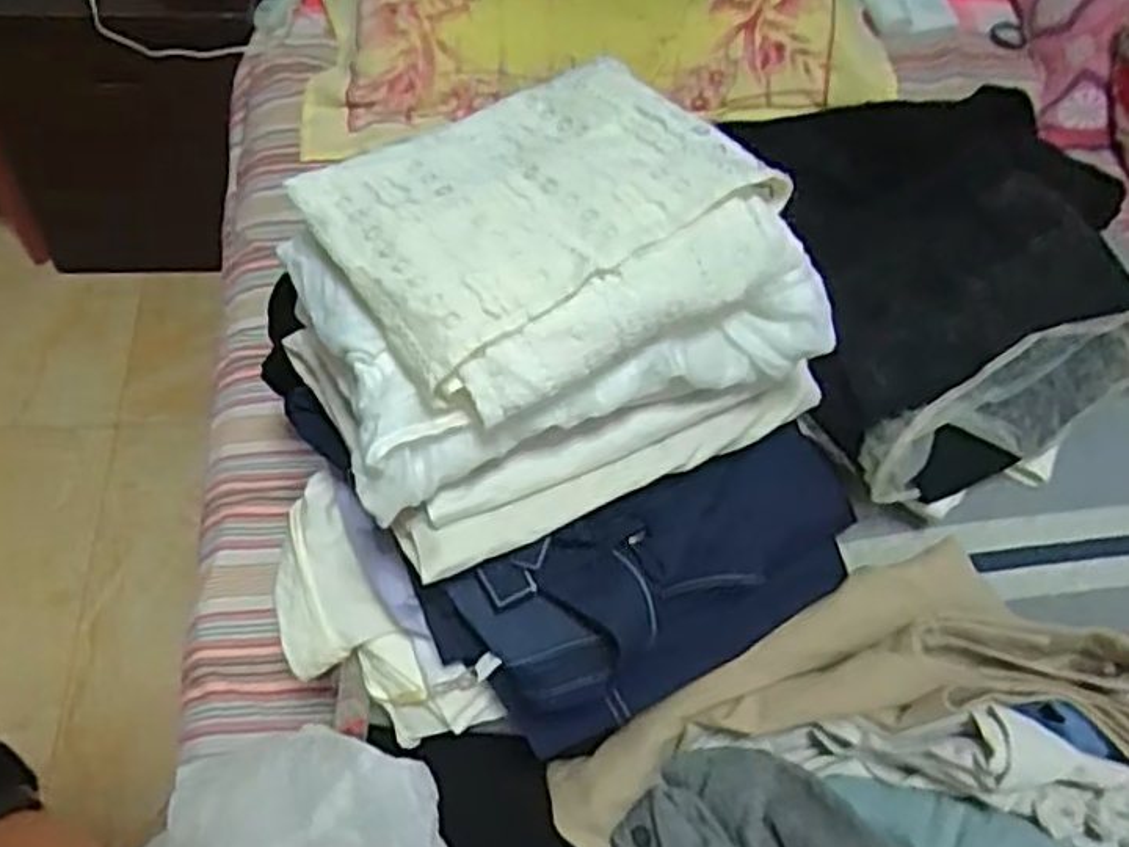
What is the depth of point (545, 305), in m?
0.46
